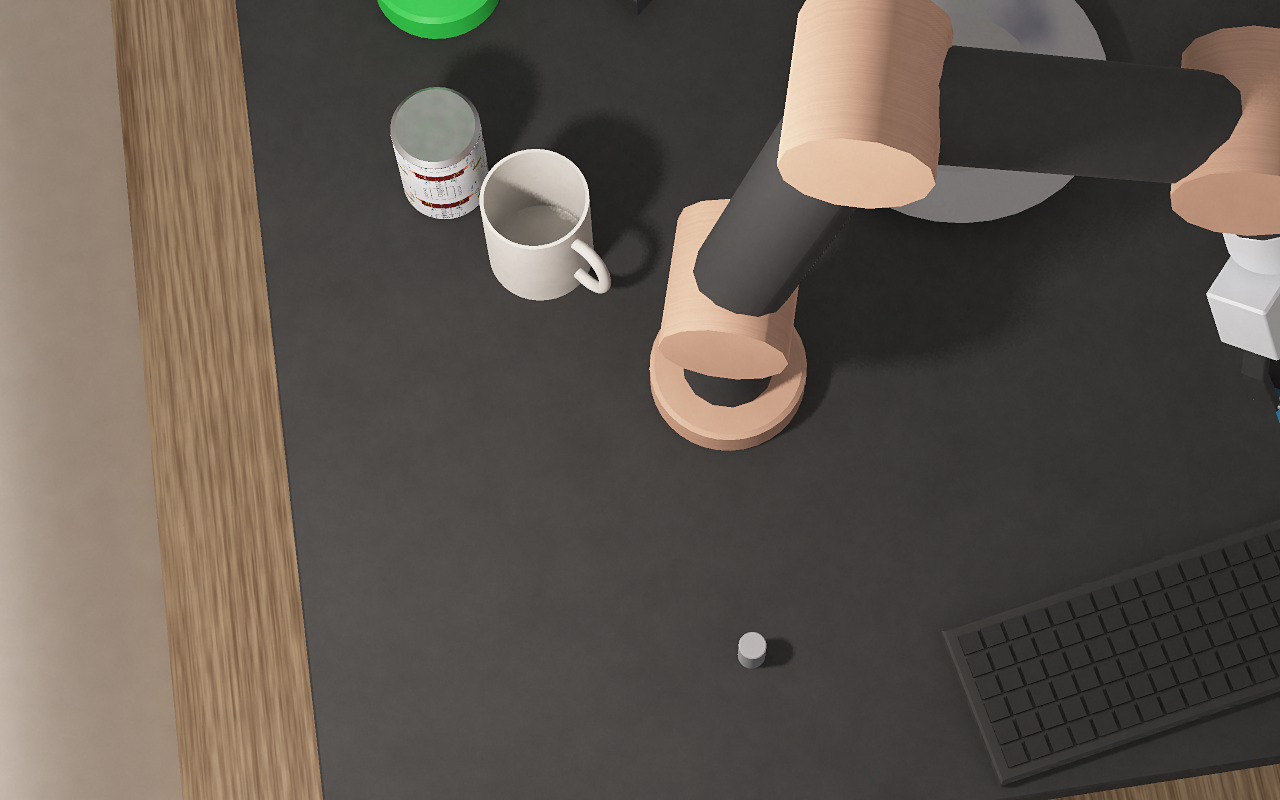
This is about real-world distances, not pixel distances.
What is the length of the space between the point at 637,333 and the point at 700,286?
0.254 m

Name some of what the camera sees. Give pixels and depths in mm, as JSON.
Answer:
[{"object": "mug", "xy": [538, 216], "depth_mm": 2116}]

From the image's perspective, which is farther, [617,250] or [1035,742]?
[617,250]

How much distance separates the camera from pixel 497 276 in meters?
2.094

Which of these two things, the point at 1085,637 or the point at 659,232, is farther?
the point at 659,232

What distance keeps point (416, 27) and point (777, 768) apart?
71.4 cm

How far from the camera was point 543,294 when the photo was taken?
208.2cm

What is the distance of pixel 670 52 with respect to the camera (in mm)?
2171

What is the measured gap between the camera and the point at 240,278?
303.6cm

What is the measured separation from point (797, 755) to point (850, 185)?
22.87 inches

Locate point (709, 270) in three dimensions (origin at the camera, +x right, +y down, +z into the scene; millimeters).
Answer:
(51, -94, 1807)

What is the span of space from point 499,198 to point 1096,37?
1.761ft

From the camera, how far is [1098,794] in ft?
9.212

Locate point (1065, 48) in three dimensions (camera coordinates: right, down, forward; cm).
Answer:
(36.9, -30.5, 215.2)

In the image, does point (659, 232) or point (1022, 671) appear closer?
point (1022, 671)

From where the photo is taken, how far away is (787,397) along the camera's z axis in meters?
2.025

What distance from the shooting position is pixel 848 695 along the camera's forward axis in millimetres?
1976

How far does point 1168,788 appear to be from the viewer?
110.60 inches
